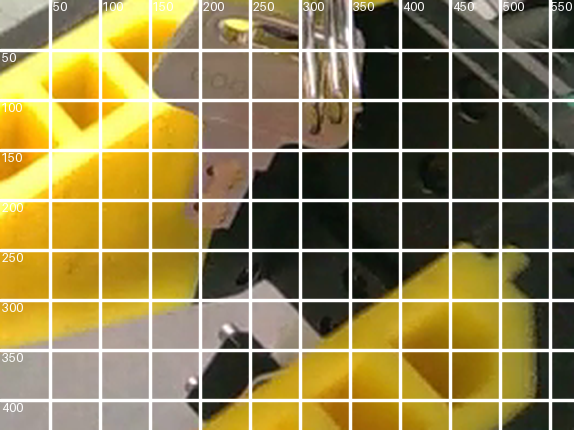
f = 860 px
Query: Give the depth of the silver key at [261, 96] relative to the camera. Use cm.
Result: 12.5 cm
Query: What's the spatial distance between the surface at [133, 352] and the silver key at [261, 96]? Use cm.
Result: 32.3 cm
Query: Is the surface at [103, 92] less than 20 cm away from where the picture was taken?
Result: yep
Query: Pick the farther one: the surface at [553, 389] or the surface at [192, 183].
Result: the surface at [192, 183]
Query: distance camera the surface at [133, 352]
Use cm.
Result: 42.7 cm
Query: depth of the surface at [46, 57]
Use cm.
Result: 11.8 cm
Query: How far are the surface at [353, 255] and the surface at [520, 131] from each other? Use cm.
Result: 4.2 cm
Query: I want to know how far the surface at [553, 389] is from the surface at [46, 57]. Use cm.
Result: 7.8 cm
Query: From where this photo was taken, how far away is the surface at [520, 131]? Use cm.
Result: 11.6 cm
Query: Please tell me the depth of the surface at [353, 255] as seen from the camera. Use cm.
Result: 14.8 cm
